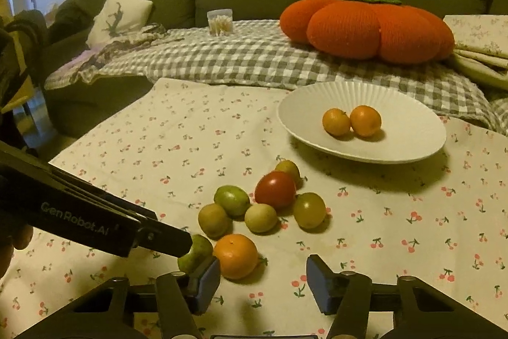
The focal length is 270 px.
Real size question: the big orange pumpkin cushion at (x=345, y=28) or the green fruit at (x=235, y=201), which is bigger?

The big orange pumpkin cushion.

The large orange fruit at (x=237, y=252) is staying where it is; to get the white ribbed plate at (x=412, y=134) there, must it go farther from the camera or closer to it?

Closer.

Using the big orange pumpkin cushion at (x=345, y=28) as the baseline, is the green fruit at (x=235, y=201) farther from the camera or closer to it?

Closer.

